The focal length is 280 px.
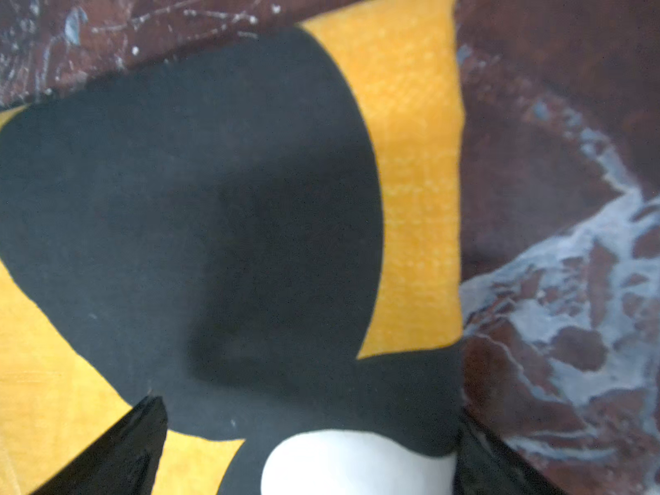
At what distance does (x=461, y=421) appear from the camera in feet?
0.281

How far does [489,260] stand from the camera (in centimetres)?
8.8

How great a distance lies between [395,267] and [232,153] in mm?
56

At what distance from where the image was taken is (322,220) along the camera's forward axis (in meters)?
0.083

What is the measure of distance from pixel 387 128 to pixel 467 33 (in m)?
0.032

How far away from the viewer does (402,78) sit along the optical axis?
68mm

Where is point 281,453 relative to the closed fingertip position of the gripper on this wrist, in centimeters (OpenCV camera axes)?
(-0.8, 2.1, 0.8)

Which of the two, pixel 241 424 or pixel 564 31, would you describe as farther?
pixel 241 424

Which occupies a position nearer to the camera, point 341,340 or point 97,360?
point 341,340

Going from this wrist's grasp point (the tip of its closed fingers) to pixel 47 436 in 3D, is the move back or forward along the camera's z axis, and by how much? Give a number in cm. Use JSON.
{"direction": "forward", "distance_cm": 3.7}

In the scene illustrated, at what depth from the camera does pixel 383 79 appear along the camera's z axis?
68 millimetres

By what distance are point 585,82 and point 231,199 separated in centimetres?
9.6

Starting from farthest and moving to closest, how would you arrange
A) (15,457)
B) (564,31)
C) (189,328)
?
(15,457), (189,328), (564,31)

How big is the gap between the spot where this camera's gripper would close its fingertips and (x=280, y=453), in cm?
2.4

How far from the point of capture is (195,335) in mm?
99

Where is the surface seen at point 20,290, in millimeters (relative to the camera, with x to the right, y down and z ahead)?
(-137, 18, 108)

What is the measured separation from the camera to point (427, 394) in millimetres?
86

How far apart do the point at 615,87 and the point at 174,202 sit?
12.2cm

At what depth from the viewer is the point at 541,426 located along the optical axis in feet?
0.320

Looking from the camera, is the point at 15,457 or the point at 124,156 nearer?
the point at 124,156

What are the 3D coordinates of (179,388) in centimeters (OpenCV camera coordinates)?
(-6.1, 5.3, 10.5)

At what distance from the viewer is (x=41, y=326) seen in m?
0.114

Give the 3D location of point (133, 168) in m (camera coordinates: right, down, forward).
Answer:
(-0.065, -0.024, 0.085)

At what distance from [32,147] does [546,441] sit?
0.199 m

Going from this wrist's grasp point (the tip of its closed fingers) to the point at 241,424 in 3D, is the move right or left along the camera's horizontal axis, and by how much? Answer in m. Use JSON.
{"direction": "left", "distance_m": 0.024}

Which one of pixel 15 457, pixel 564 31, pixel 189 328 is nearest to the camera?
pixel 564 31

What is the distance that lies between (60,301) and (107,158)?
0.218 ft
